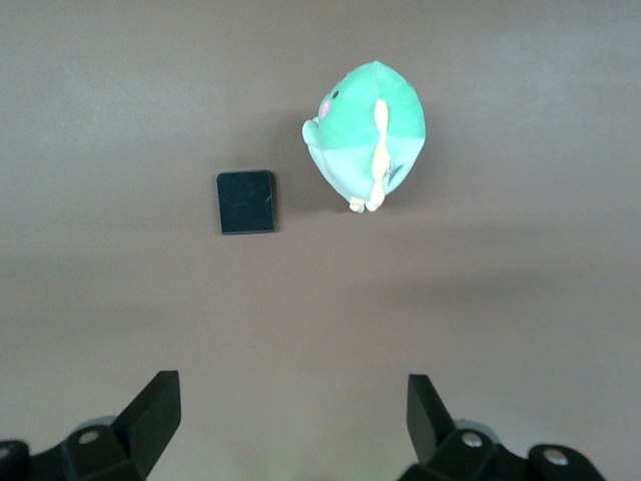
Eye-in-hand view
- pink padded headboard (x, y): not found
